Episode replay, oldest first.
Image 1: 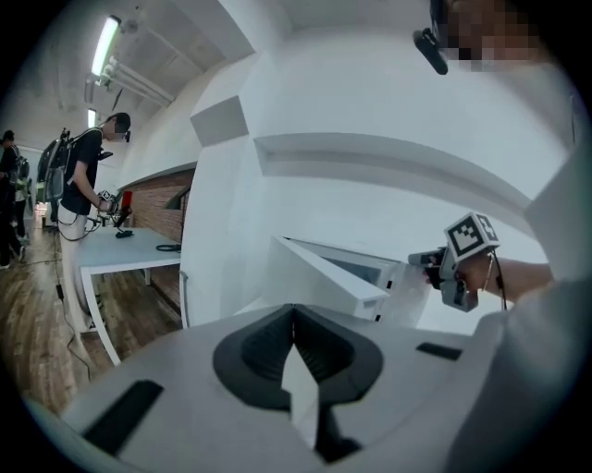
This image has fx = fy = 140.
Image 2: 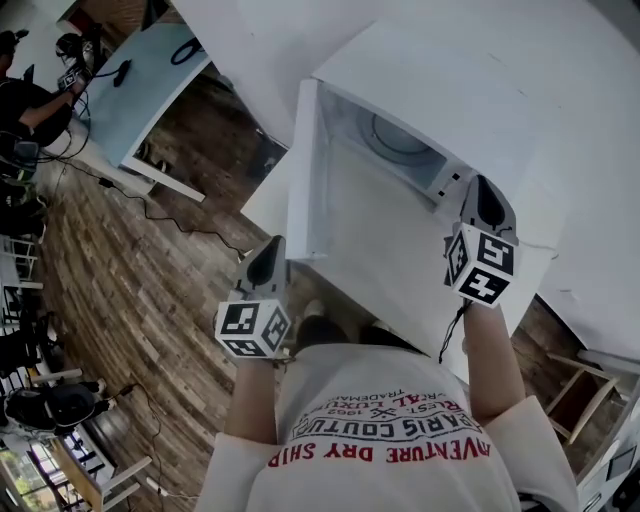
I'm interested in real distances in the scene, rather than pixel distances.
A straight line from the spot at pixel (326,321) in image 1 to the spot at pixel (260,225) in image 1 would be 29 inches long.
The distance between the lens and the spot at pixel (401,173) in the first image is 22 inches.
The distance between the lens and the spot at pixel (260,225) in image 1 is 30 inches.
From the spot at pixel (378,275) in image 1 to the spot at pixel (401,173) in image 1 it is 22 inches.
